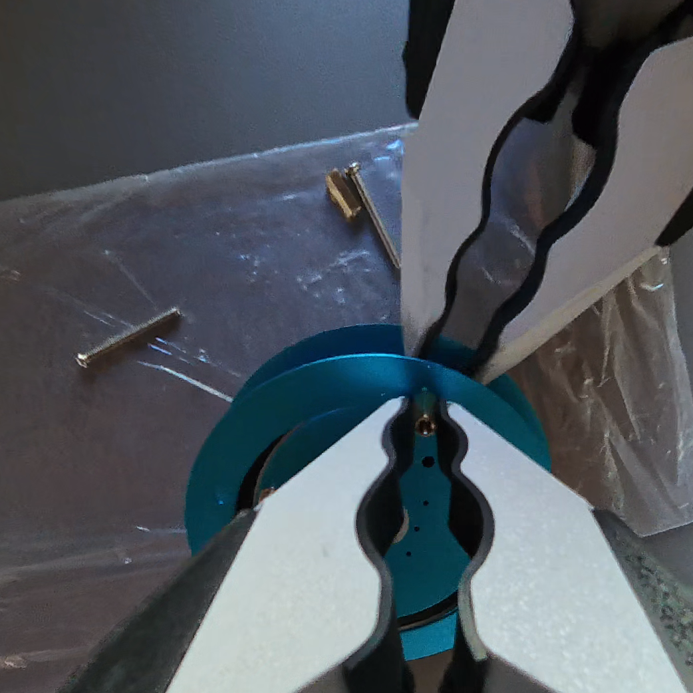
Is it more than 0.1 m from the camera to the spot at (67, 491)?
yes

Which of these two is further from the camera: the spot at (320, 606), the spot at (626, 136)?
the spot at (626, 136)

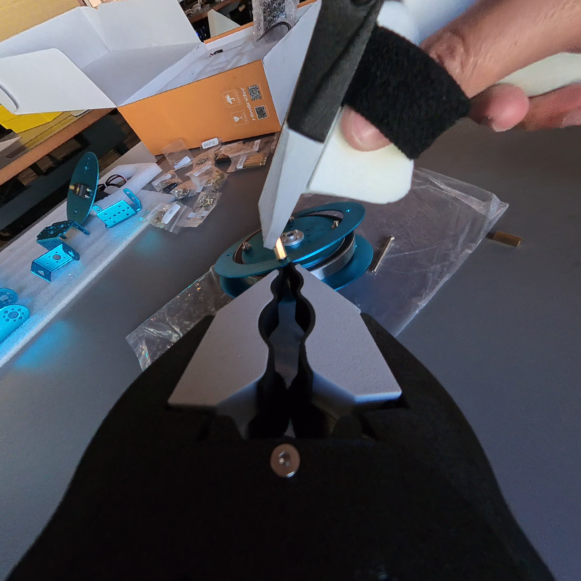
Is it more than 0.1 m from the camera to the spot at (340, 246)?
yes

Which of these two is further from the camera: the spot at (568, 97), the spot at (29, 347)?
the spot at (29, 347)

